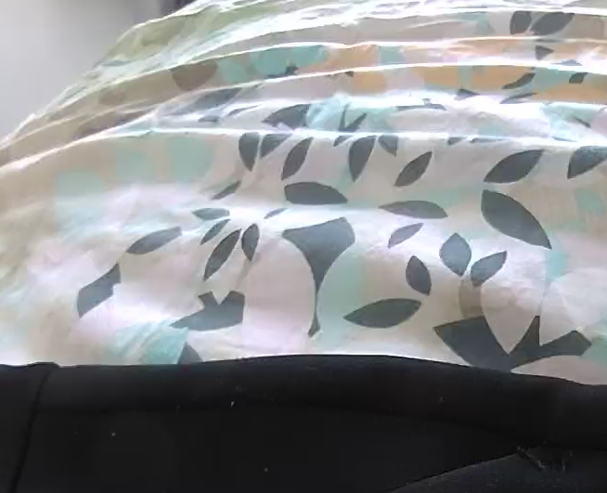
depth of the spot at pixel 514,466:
10 centimetres
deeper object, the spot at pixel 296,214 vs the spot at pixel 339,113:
the spot at pixel 339,113
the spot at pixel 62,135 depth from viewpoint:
39 centimetres
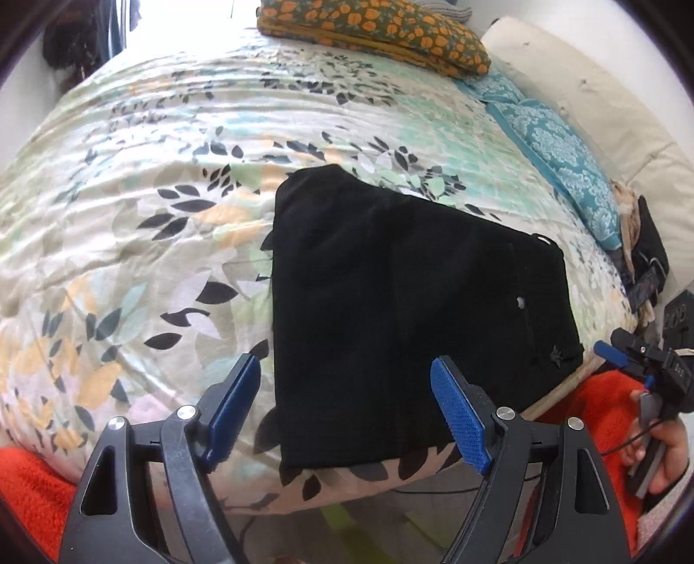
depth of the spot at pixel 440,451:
19 centimetres
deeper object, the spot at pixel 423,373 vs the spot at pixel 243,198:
the spot at pixel 243,198
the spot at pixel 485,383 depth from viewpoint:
17 centimetres
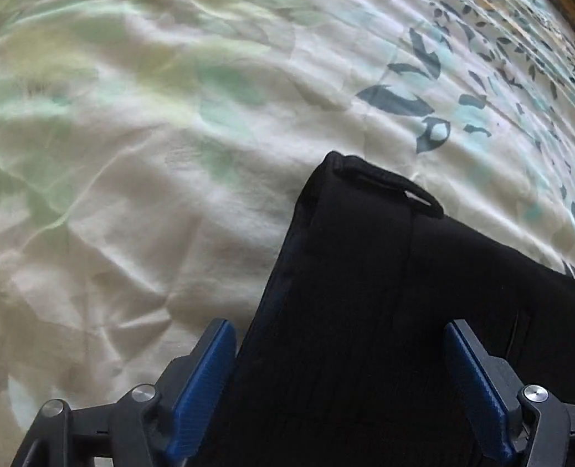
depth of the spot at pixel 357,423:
10 centimetres
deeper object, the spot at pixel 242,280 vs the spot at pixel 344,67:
the spot at pixel 344,67
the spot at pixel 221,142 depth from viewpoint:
16 centimetres
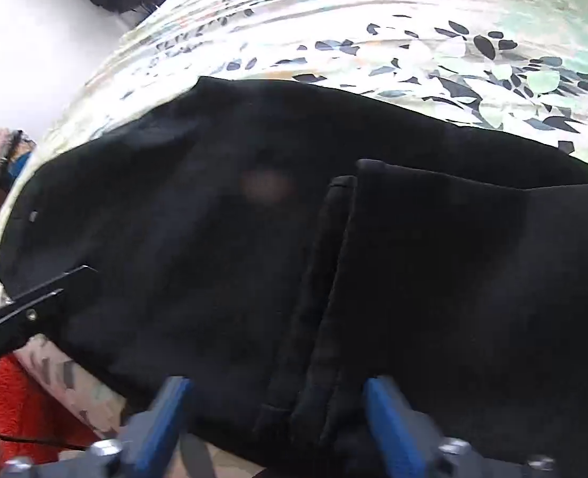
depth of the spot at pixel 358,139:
18 centimetres
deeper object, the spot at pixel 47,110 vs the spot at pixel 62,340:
the spot at pixel 47,110
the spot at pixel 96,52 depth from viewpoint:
180 centimetres
